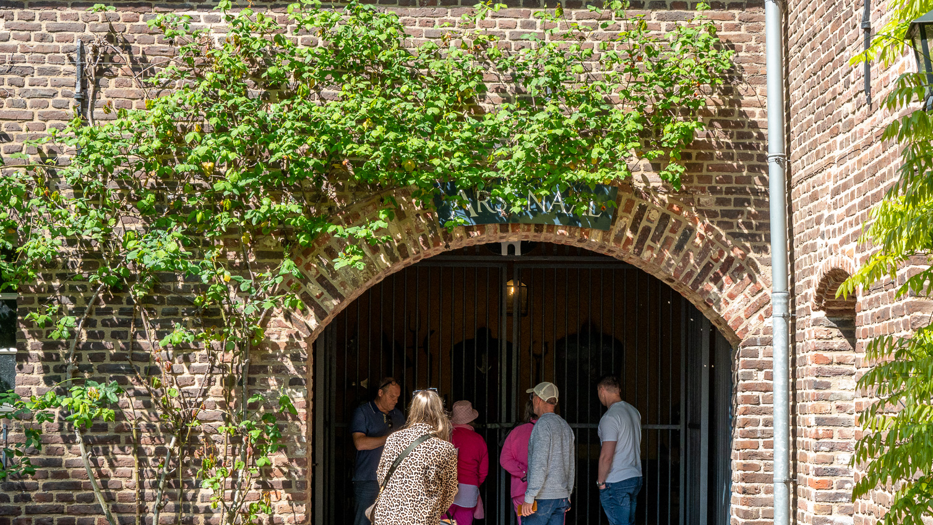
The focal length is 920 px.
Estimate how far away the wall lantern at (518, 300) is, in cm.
891.4
